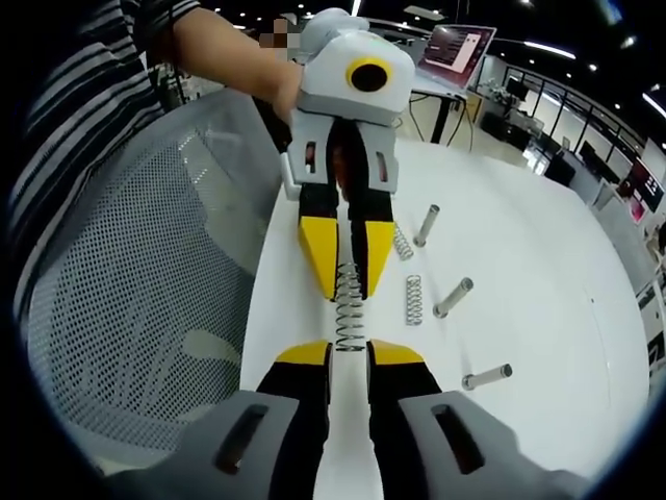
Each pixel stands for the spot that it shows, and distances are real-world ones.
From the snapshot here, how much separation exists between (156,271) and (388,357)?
196mm

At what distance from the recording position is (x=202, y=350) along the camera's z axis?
0.549 ft

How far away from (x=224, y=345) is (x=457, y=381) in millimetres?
233

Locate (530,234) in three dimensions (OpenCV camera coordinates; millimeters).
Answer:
(361, -23, 306)

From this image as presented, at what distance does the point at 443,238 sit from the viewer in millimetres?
278

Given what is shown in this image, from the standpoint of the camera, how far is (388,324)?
19.6cm

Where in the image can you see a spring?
(351, 302)

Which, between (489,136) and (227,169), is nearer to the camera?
(227,169)

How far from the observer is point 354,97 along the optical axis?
0.119 metres

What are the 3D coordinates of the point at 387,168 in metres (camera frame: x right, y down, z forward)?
(0.033, -0.055, 0.146)

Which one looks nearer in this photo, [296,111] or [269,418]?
[269,418]

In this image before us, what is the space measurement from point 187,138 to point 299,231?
0.199m

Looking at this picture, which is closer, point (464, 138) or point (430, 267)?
point (430, 267)

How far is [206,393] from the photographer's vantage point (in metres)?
0.148

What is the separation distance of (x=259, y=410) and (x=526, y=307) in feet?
1.029

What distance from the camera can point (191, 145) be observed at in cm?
19.3

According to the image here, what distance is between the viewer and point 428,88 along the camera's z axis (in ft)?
1.379

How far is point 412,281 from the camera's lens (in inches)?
8.95
